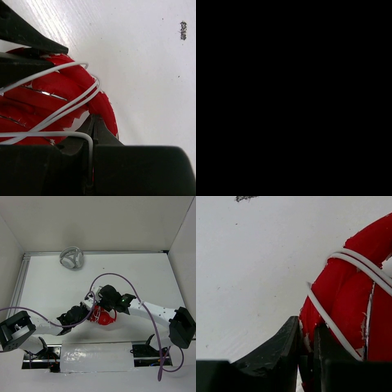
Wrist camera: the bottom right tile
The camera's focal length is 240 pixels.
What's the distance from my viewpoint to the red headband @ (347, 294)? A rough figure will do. 12 centimetres
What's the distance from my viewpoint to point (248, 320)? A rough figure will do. 23 centimetres
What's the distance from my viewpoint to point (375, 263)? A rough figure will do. 13 centimetres
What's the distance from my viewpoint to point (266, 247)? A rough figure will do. 26 centimetres
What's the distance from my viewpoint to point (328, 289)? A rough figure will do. 13 centimetres
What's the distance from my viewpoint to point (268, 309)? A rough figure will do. 23 centimetres
